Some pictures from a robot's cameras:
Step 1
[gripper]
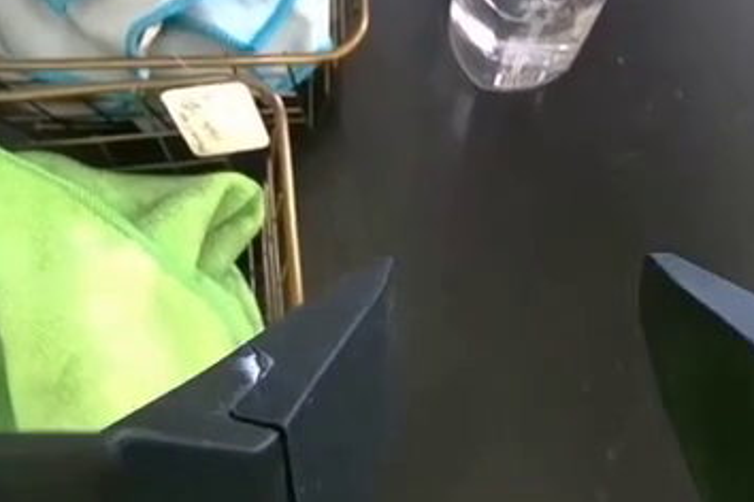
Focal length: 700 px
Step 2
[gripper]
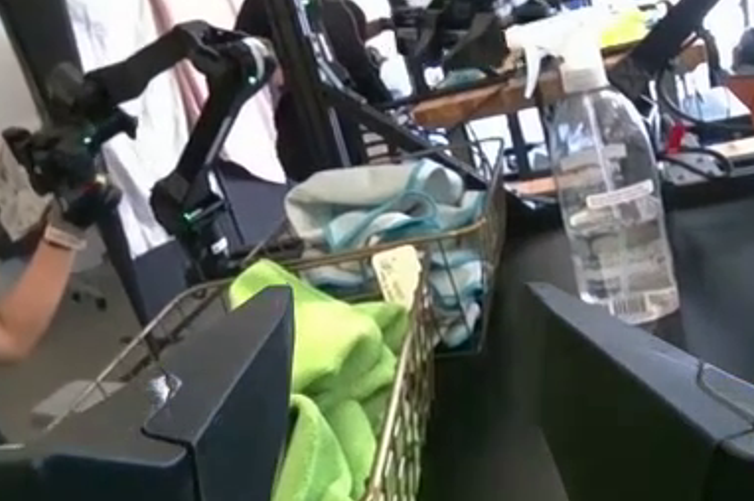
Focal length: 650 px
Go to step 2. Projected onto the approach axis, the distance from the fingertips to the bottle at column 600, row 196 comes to 37.5cm.
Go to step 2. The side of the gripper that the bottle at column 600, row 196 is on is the right.
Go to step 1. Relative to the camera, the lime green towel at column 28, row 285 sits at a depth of 24.9cm.
